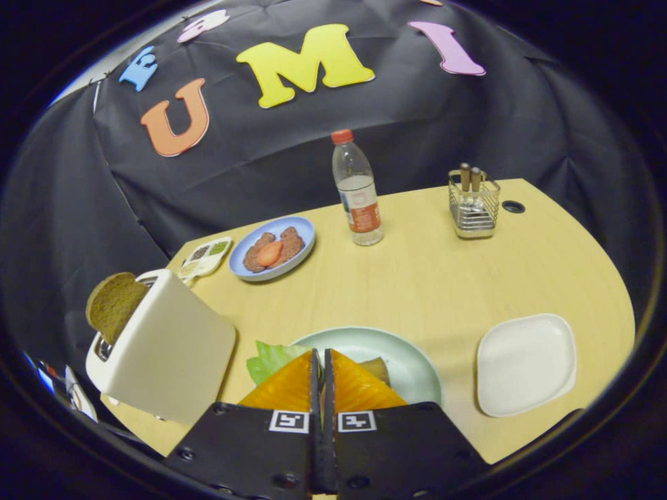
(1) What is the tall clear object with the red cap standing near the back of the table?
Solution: It is a plastic bottle.
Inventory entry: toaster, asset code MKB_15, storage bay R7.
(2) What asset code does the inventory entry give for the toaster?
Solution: MKB_15
(3) Judging by depth only, is the white toaster at x=167, y=347 nearer to the viewer than the blue plate at x=272, y=248? Return a boolean.
Solution: True
(4) What's nearer the camera in this picture, the small condiment tray at x=208, y=255 or the pale green plate at x=410, y=361?
Solution: pale green plate
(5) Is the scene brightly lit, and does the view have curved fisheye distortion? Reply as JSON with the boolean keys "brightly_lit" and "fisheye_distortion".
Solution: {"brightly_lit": true, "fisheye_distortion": true}
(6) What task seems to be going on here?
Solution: Preparing or plating food
